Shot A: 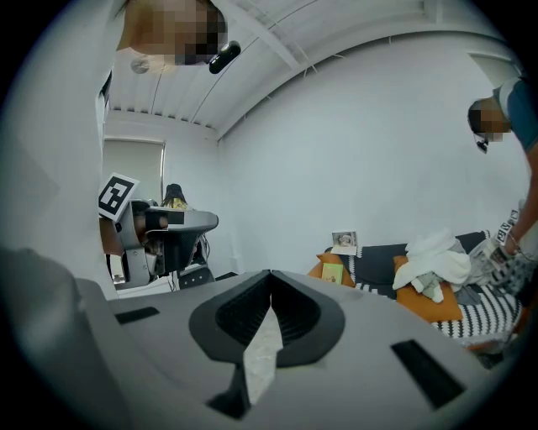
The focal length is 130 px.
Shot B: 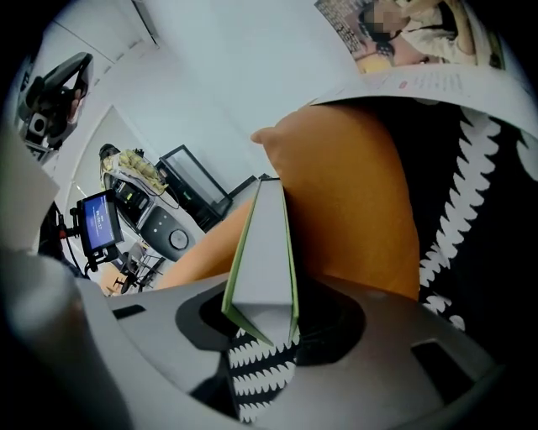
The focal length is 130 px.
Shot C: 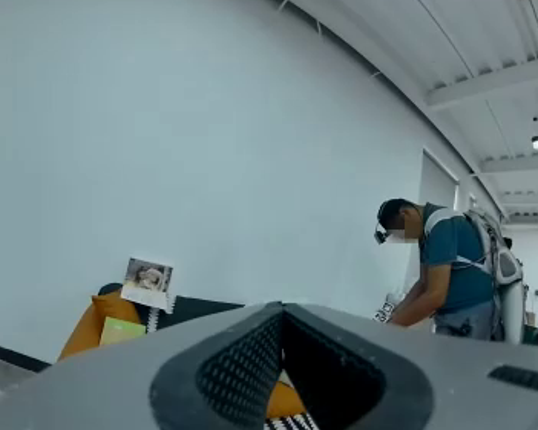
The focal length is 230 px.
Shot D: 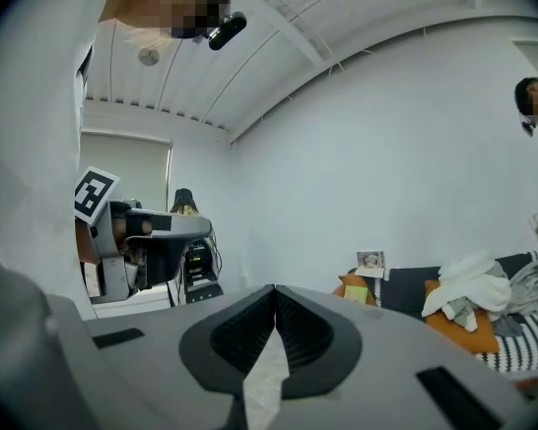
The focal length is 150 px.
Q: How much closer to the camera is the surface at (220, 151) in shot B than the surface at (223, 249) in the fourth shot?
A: 0.60m
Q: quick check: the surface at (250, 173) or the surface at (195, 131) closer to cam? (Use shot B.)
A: The surface at (195, 131)
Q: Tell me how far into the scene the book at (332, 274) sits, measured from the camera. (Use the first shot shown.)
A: 0.86m
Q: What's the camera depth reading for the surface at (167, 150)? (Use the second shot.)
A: 1.31m
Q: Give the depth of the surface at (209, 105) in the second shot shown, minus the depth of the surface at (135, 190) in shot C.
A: 0.18m
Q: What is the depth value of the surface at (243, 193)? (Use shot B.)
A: 1.87m
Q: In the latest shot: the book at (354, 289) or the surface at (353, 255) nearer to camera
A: The book at (354, 289)
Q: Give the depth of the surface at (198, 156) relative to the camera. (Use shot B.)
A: 1.50m
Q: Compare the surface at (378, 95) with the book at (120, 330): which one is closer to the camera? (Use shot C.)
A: The book at (120, 330)
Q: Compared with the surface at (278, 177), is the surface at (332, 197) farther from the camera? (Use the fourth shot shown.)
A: No
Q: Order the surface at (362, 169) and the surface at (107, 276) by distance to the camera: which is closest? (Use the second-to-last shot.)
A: The surface at (107, 276)
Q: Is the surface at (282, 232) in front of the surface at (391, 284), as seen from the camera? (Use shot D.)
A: No
